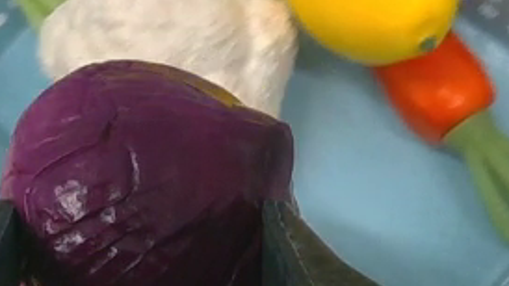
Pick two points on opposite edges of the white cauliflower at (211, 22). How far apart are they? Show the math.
Real size ≈ 10.4 cm
Edges: (65, 0), (294, 35)
Apparent size = sqrt((294 - 65)^2 + (35 - 0)^2) = 232 px
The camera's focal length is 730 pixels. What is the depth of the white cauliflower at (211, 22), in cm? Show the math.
Depth = focal length * real size / apparent size = 730 * 10.4 / 232 = 32.7 cm
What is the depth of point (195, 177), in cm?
13.5
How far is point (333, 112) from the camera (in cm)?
34.8
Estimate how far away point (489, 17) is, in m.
0.33
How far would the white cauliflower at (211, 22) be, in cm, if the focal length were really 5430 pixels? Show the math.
Depth = focal length * real size / apparent size = 5430 * 10.4 / 232 = 243.4 cm
